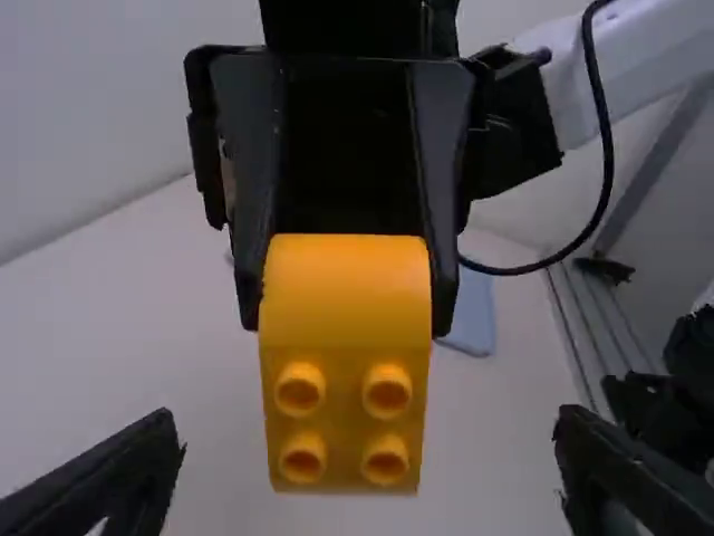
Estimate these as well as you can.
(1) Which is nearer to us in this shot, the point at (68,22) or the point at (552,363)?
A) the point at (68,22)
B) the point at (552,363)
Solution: A) the point at (68,22)
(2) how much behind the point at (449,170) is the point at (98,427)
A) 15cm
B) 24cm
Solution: B) 24cm
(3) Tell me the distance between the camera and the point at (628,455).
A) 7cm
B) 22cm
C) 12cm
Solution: A) 7cm
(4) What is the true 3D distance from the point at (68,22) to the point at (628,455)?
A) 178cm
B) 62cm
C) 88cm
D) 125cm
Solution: B) 62cm
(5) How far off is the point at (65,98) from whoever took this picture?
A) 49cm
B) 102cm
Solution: A) 49cm
